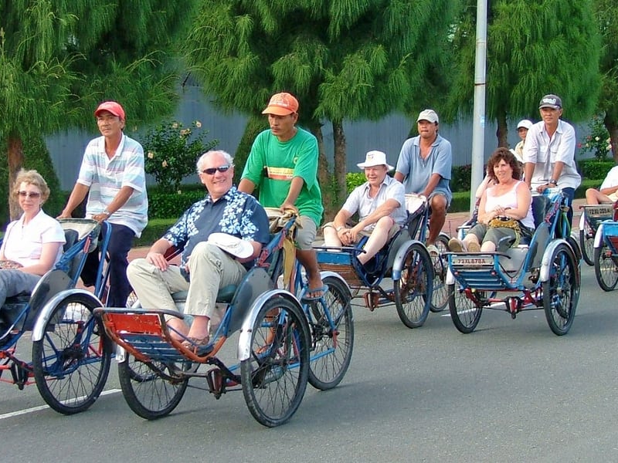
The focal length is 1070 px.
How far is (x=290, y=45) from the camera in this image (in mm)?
18391

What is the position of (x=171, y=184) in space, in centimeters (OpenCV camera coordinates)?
(-269, -92, 2094)

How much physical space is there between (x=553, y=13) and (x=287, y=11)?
24.8ft

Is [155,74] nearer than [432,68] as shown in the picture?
Yes

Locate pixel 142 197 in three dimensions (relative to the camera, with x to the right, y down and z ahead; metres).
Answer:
(-1.32, -0.27, 8.44)

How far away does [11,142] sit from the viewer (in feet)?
49.0

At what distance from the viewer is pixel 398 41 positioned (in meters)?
18.3

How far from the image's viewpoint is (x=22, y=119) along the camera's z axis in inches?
547

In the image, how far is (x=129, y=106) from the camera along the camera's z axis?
582 inches

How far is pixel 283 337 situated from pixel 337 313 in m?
1.15

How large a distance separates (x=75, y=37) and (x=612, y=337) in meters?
8.50

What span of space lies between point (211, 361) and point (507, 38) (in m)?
18.2

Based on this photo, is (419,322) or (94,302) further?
(419,322)

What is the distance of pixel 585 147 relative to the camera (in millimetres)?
33753

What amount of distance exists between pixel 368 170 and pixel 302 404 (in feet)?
10.8

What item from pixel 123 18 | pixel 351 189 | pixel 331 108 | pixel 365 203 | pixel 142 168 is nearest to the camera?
pixel 142 168

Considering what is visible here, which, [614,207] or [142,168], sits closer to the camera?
[142,168]

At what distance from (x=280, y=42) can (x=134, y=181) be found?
1084 centimetres

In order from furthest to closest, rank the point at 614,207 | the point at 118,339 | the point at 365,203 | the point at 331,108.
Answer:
the point at 331,108
the point at 614,207
the point at 365,203
the point at 118,339

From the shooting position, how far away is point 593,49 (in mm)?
24002

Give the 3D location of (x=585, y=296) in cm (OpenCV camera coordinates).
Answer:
(313, 74, 1207)

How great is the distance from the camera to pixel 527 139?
1170 centimetres

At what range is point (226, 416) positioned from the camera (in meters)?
6.79
